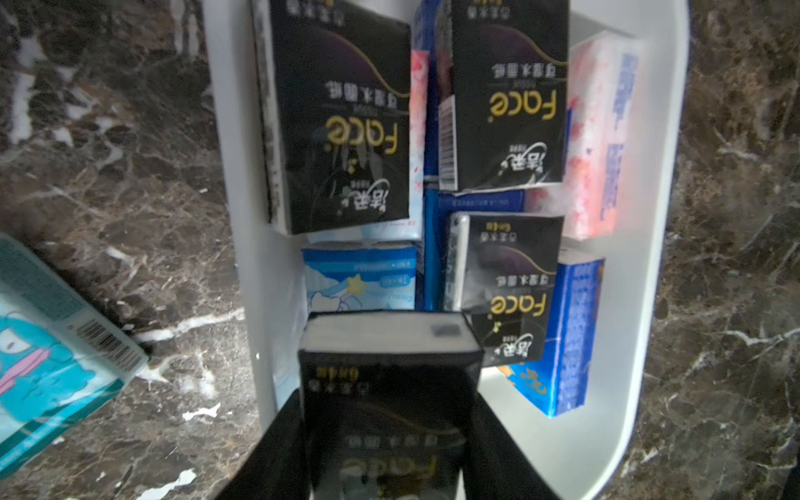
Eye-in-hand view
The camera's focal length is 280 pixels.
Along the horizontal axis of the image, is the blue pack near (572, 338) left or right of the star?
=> Right.
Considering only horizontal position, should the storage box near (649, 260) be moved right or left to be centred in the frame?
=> Left.
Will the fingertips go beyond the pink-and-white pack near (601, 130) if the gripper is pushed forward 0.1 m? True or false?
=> True.
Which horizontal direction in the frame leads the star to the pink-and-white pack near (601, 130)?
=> Right.
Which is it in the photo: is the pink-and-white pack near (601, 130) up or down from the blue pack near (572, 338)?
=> Up.
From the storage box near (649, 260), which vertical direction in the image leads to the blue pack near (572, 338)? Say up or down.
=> Down.
